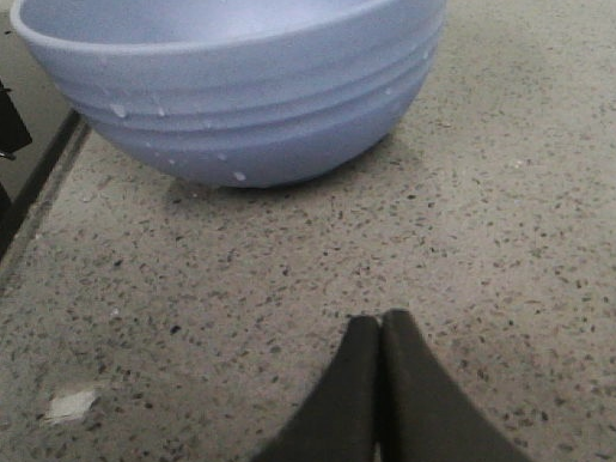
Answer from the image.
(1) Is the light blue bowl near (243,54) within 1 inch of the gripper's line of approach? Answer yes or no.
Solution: No
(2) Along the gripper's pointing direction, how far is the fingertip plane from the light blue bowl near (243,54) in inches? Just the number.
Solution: 2.2
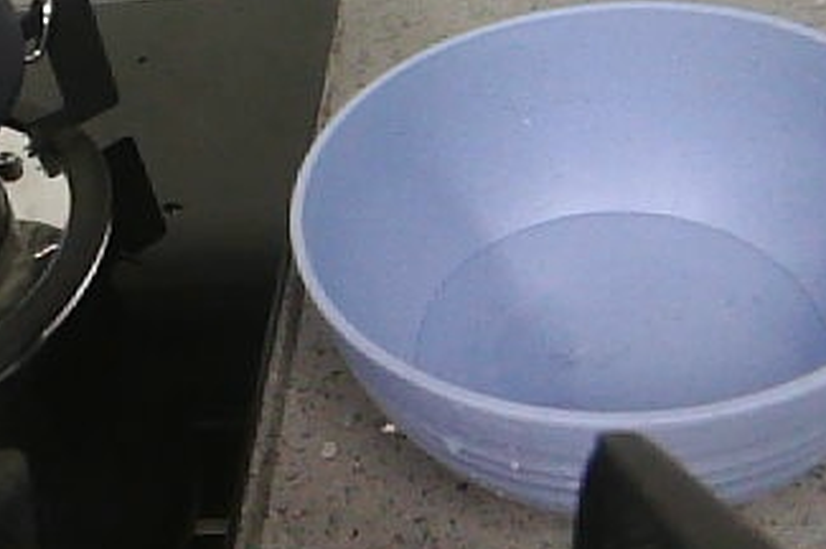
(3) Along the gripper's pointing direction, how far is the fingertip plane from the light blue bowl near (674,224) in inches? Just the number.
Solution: 9.4
